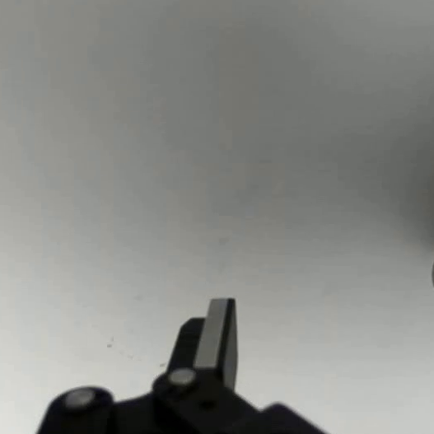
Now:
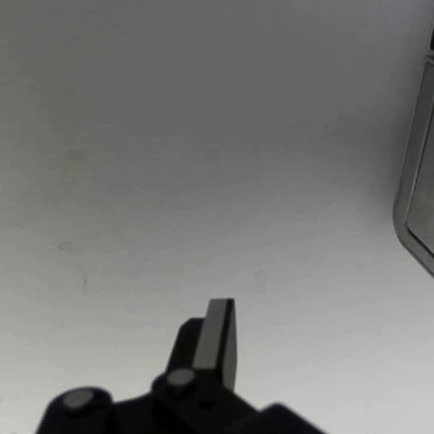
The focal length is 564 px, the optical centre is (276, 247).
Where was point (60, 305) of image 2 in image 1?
[202, 278]
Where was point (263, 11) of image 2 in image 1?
[398, 127]
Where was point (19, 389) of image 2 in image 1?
[149, 327]
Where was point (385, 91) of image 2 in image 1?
out of view
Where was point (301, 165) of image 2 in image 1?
[385, 221]
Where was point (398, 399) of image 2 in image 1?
[386, 393]
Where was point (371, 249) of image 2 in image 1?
[407, 284]
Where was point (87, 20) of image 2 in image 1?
[297, 112]
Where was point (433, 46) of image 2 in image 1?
out of view
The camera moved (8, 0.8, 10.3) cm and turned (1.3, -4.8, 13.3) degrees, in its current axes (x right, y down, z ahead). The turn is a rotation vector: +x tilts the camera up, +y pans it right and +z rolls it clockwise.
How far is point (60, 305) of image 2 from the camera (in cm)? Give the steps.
Match in image 1: (202, 278)
Lens distortion: small
Without the rotation = (202, 278) rotated by (-1.3, 4.8, -13.3) degrees = (260, 301)
Parallax in x = 260 - 60 = 200 px
Pixels from centre = 260 - 276 = -16 px
Depth = (focal length * move right - pixels from centre * move ahead) / parallax = (564 * 8 - (-16) * 10.3) / 200 = (4512 - (-164.8)) / 200 = 4676.8 / 200 = 23.4 cm
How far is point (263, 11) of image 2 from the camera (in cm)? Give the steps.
Match in image 1: (398, 127)
Lens distortion: small
Without the rotation = (398, 127) rotated by (-1.3, 4.8, -13.3) degrees = (417, 107)
Parallax in x = 417 - 263 = 154 px
Pixels from centre = 417 - 276 = 141 px
Depth = (focal length * move right - pixels from centre * move ahead) / parallax = (564 * 8 - 141 * 10.3) / 154 = (4512 - 1452.3) / 154 = 3059.7 / 154 = 19.9 cm
